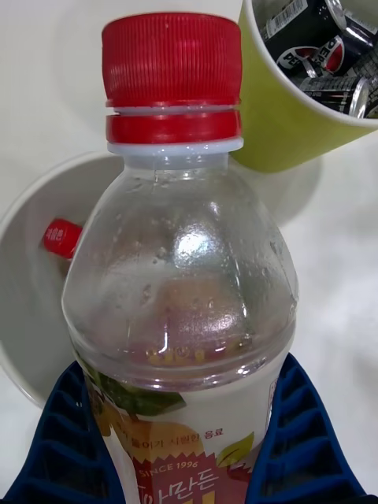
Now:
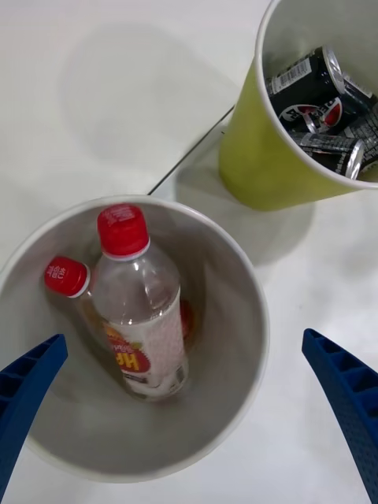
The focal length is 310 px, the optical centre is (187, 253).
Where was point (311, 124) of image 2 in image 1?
[312, 72]
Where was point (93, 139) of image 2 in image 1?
[89, 110]
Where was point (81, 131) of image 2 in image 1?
[77, 102]
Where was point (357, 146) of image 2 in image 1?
[359, 84]
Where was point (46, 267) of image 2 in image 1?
[44, 230]
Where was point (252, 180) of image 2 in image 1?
[252, 137]
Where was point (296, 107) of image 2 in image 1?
[293, 50]
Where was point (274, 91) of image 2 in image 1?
[269, 35]
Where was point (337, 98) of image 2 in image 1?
[338, 38]
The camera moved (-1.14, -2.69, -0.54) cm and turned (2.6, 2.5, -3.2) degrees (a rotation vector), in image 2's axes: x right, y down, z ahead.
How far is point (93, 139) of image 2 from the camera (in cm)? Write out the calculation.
Match in image 1: (89, 110)
Lens distortion: small
Without the rotation = (89, 110) rotated by (-2.6, -2.5, 3.2) degrees = (84, 119)
Parallax in y = 119 − 139 = -20 px
Pixels from centre = 119 − 253 = -134 px
Depth = (focal length × move down − pixels from centre × move ahead) / parallax = (310 × (-2.69) − (-134) × (-0.54)) / (-20) = (-833.9 − 72.36) / (-20) = -906.26 / (-20) = 45.3 cm
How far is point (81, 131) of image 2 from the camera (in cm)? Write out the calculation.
Match in image 1: (77, 102)
Lens distortion: small
Without the rotation = (77, 102) rotated by (-2.6, -2.5, 3.2) degrees = (72, 111)
Parallax in y = 111 − 131 = -20 px
Pixels from centre = 111 − 253 = -142 px
Depth = (focal length × move down − pixels from centre × move ahead) / parallax = (310 × (-2.69) − (-142) × (-0.54)) / (-20) = (-833.9 − 76.68) / (-20) = -910.58 / (-20) = 45.5 cm
